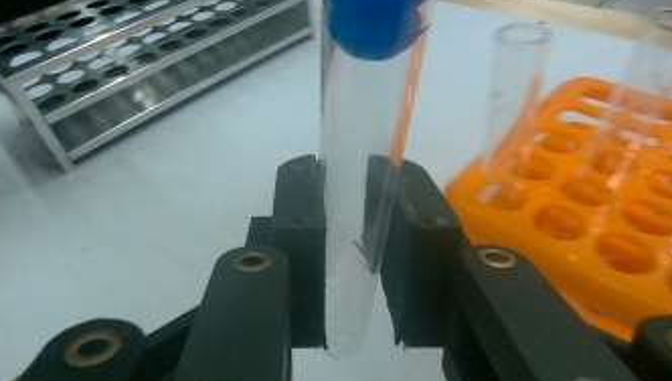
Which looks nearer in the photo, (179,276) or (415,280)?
(415,280)

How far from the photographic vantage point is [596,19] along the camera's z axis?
43.2 cm

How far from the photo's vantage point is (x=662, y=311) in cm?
13.7

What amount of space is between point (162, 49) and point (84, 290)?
0.190 meters

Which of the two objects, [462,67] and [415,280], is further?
[462,67]

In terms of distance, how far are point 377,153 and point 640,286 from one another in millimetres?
126

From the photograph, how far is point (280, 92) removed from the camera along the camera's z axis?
34.5cm

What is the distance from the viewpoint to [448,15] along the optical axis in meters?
0.421

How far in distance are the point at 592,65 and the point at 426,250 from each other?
32.6cm

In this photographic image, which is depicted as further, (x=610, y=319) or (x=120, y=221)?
(x=120, y=221)

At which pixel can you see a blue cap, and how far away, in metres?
[381, 9], 0.048 metres

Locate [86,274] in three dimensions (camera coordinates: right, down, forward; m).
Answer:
(-0.134, 0.045, 0.228)

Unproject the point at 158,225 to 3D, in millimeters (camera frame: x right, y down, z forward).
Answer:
(-103, 21, 250)

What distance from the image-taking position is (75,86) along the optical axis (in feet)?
0.959

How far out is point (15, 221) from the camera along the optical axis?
26.3 cm

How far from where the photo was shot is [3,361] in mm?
194

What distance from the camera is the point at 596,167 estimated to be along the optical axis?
18.2cm

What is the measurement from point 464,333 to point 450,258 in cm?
1.3
